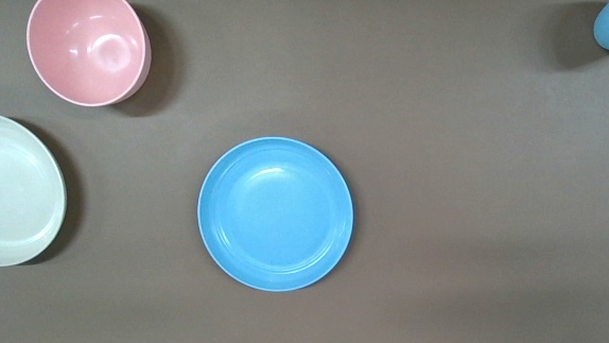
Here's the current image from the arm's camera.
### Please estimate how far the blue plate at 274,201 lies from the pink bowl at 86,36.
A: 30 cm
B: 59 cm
A

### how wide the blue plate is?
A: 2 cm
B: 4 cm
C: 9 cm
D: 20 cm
D

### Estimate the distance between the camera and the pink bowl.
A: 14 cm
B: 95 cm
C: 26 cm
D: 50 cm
D

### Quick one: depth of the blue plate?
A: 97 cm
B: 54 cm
B

